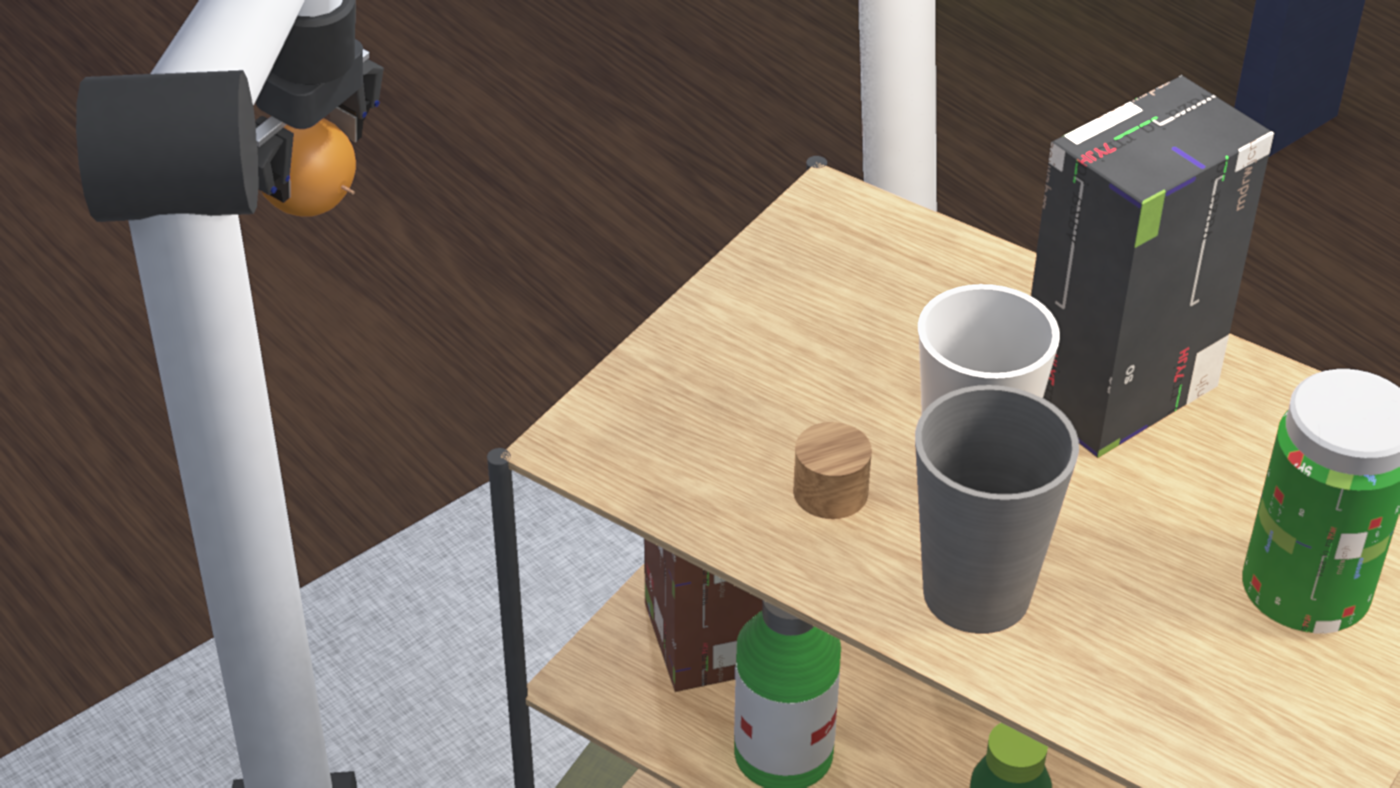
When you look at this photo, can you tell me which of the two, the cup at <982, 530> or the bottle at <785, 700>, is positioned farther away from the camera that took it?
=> bottle
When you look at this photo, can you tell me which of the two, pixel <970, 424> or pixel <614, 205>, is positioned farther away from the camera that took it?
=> pixel <614, 205>
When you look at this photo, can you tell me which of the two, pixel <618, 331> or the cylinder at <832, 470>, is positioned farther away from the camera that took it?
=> pixel <618, 331>
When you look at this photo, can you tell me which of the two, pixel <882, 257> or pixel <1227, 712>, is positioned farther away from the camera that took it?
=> pixel <882, 257>
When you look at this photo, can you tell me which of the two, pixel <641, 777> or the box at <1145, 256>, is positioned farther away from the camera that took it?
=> pixel <641, 777>
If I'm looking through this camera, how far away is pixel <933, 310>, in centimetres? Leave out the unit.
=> 110.8
